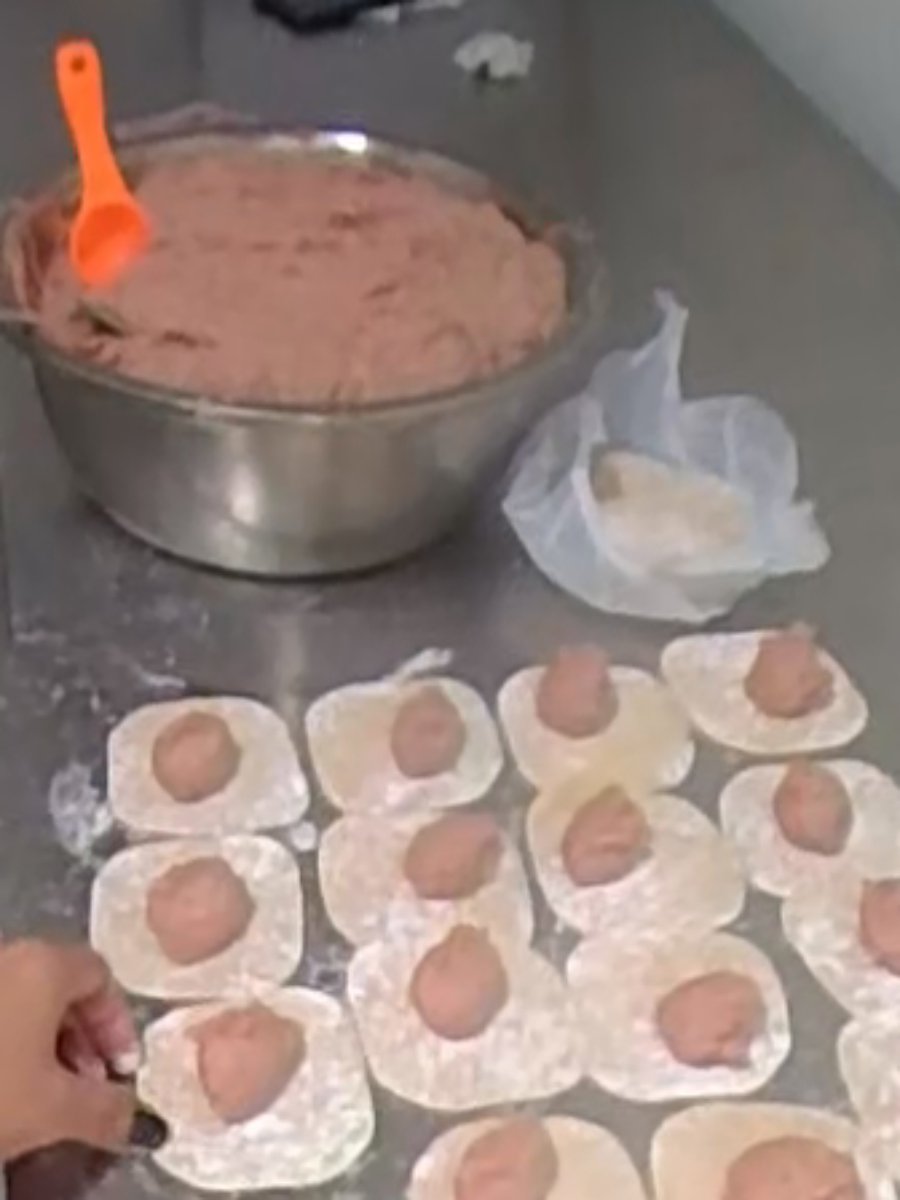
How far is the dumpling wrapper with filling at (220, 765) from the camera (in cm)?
73.8
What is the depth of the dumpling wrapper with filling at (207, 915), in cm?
68.0
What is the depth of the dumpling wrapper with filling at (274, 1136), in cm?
62.2
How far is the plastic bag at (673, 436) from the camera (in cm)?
84.6
